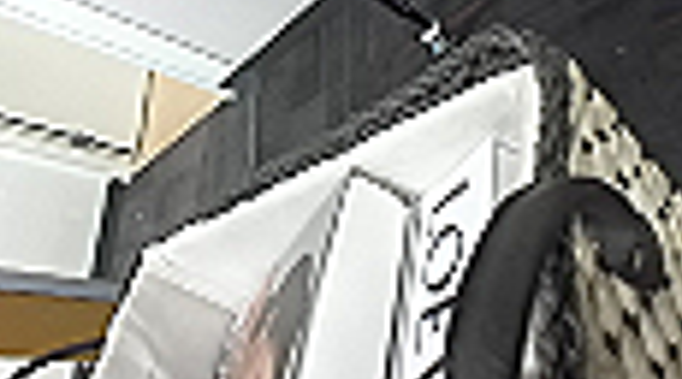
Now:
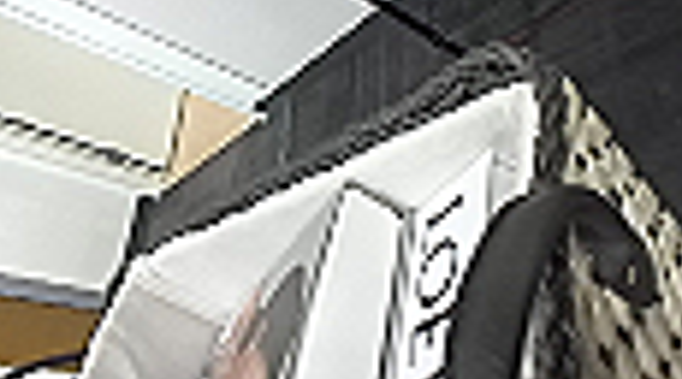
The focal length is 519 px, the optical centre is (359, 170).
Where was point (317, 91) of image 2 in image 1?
[282, 66]
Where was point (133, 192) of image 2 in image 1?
[103, 176]
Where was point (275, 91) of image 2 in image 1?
[240, 68]
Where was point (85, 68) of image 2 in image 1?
[45, 50]
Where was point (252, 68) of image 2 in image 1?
[218, 45]
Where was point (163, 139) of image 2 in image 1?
[131, 121]
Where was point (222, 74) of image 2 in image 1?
[185, 51]
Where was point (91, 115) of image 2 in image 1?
[55, 99]
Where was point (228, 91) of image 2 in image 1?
[193, 69]
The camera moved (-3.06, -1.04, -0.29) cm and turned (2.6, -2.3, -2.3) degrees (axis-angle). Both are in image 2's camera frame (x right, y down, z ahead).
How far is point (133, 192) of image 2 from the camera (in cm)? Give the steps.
Same point in image 1: (103, 176)
Lens distortion: small
With the camera's turn undone = (103, 176) rotated by (-2.6, 2.3, 2.3) degrees = (128, 190)
Disparity in x = 128 - 133 = -5 px, too small to triangulate
Estimated depth ≈ 307.6 cm
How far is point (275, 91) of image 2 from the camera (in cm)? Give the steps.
Same point in image 1: (240, 68)
Lens distortion: small
With the camera's turn undone = (240, 68) rotated by (-2.6, 2.3, 2.3) degrees = (266, 89)
Disparity in x = 266 - 275 = -9 px, too small to triangulate
Estimated depth ≈ 214.9 cm
